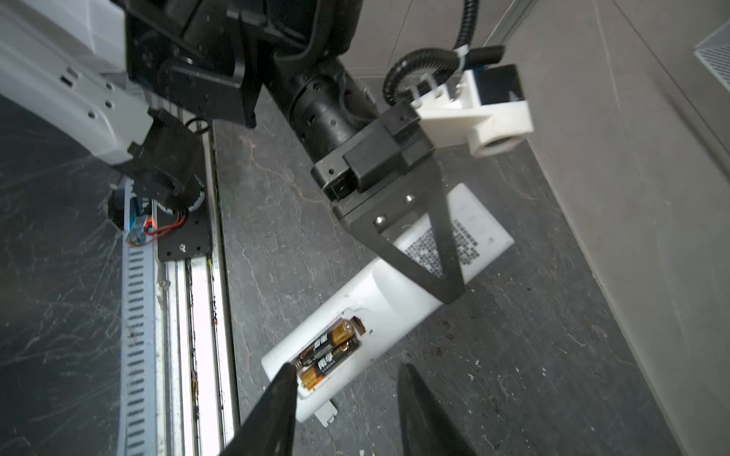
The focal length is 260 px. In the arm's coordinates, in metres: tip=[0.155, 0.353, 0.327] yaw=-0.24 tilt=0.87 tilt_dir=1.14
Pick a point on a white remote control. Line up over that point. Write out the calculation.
White remote control: at (379, 300)
Going straight down, the gripper lands at: (300, 347)
Offset right in the image ≈ 0.035 m
Offset up in the image ≈ 0.033 m
Image right, in the arm's axes = (cos(yaw), sin(yaw)) = (cos(-0.24), sin(-0.24)) = (0.971, -0.238)
Image up, in the arm's axes = (-sin(yaw), cos(yaw)) = (0.238, 0.971)
Move = offset right × image right + offset up × image up = 0.035 × (0.971, -0.238) + 0.033 × (0.238, 0.971) = (0.042, 0.024) m
New position = tip + move = (0.155, 0.353) + (0.042, 0.024) = (0.197, 0.377) m
Distance to move = √(0.042² + 0.024²) = 0.048 m
Already lined up (within 0.02 m)? 0.048 ≥ 0.02, so no
